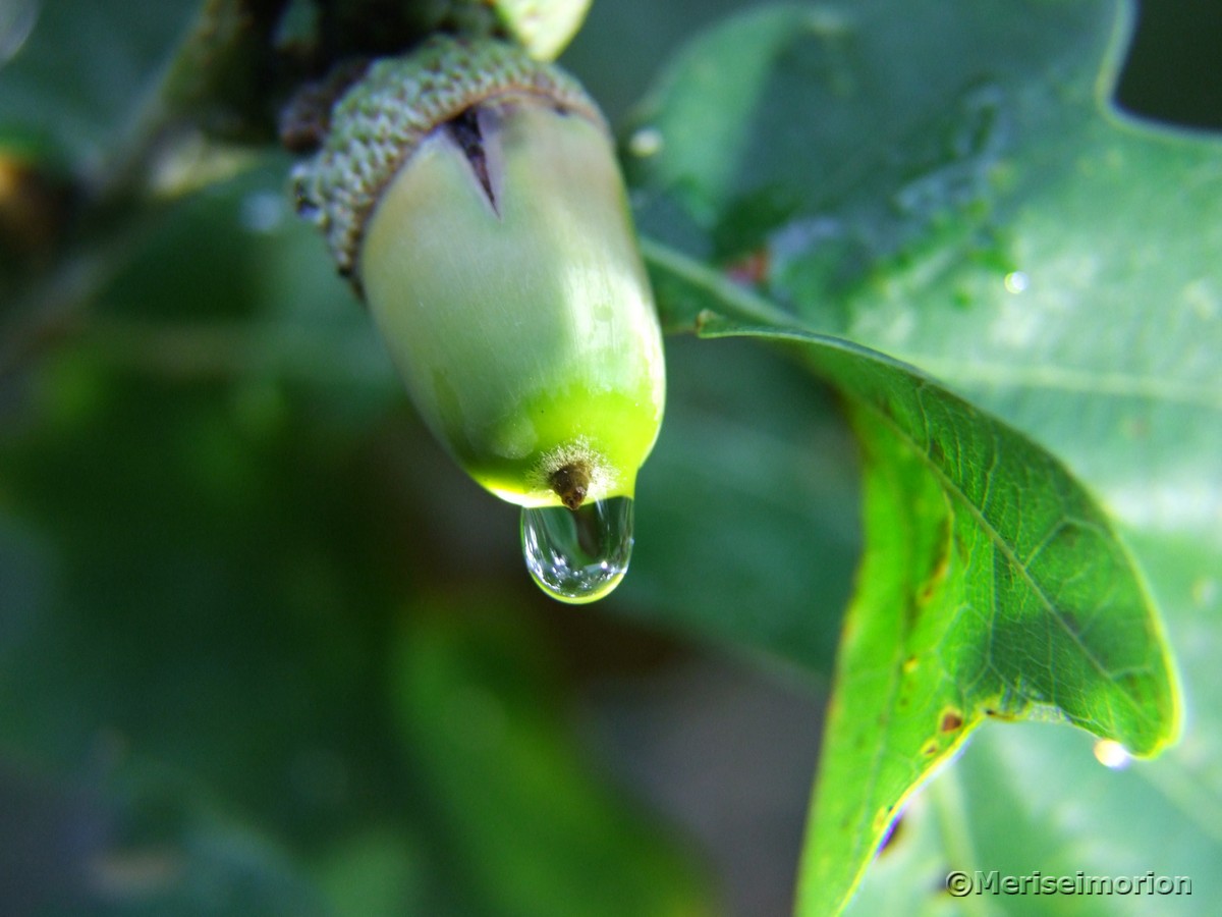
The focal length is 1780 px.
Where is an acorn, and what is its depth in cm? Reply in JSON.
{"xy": [496, 268], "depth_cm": 8.4}
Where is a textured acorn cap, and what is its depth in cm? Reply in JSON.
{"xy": [410, 120], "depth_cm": 9.1}
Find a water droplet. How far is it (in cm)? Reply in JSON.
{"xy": [578, 548], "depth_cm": 8.6}
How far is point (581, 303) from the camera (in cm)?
8.3
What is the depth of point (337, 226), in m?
0.093
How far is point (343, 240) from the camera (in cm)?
9.3
